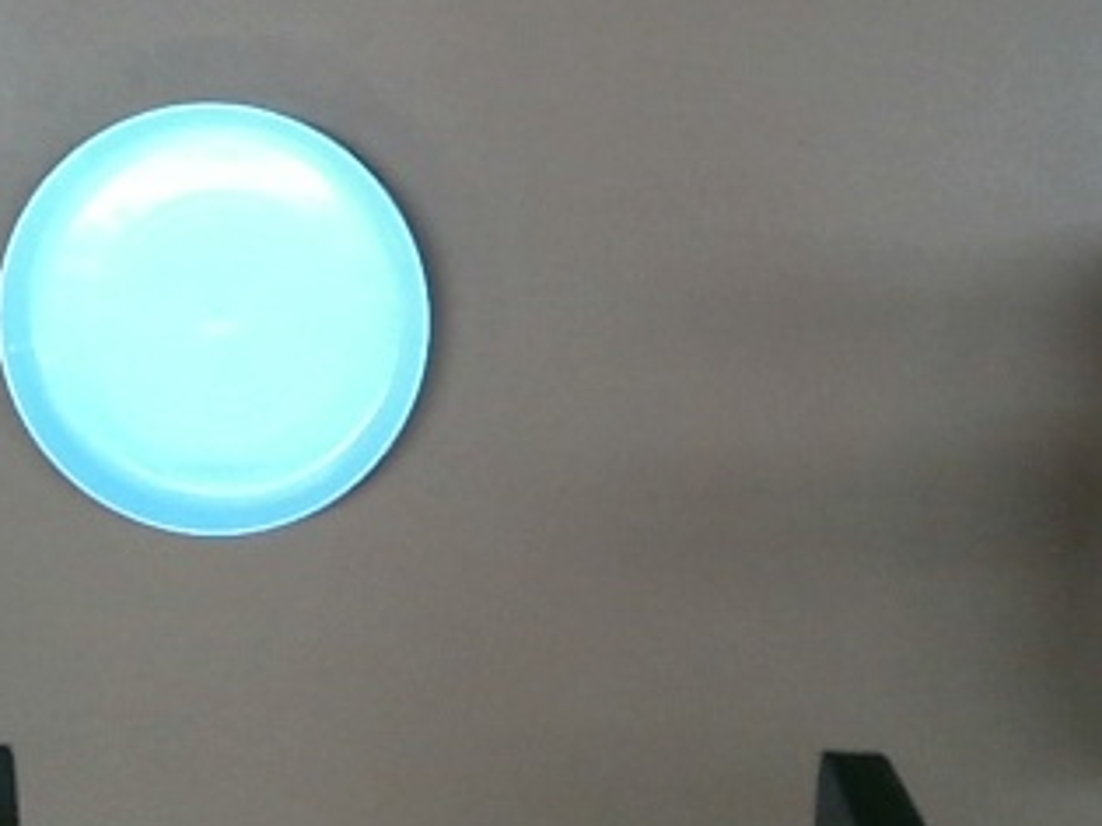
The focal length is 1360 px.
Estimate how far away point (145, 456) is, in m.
0.60
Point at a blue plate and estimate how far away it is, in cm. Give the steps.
Position in the image: (215, 323)
Endpoints: (215, 103), (215, 533)
Size in the image = 533 - 103 = 430 px
Physical size ≈ 18.6 cm
Distance = focal length · physical size / size in the image = 1360 · 18.6 / 430 = 58.8 cm
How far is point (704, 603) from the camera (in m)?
0.61
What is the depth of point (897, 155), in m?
0.59
